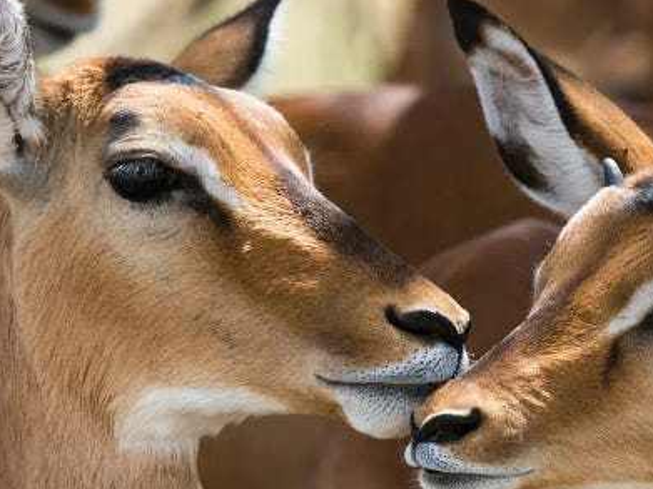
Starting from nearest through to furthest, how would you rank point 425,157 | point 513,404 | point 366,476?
point 513,404 < point 366,476 < point 425,157

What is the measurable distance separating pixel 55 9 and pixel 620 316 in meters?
3.79

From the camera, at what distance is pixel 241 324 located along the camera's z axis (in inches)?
287

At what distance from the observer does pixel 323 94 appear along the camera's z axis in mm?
12911

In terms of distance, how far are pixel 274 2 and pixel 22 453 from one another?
154cm

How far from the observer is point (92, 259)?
7.47 metres

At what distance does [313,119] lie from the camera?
12.5 meters

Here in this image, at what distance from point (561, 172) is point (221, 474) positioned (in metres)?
3.71

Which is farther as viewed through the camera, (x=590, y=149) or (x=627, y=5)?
(x=627, y=5)

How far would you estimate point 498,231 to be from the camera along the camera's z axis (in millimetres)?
10937

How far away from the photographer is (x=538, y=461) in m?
7.24

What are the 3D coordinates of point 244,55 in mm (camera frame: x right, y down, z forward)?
(-141, -326, 8630)

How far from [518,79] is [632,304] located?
1.19 m

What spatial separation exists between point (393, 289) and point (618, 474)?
0.47 metres

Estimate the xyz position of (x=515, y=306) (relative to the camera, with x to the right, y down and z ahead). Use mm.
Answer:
(382, 125, 10099)

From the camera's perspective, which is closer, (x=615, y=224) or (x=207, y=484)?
(x=615, y=224)

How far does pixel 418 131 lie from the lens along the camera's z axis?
12.5m

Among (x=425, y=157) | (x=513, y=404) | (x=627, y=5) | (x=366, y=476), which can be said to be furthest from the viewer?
(x=627, y=5)

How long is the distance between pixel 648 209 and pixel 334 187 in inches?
179

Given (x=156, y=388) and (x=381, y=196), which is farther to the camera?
(x=381, y=196)

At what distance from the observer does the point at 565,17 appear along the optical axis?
19.5m

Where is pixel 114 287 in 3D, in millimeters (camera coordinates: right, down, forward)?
(-315, 65, 7423)

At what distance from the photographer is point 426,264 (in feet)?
36.5
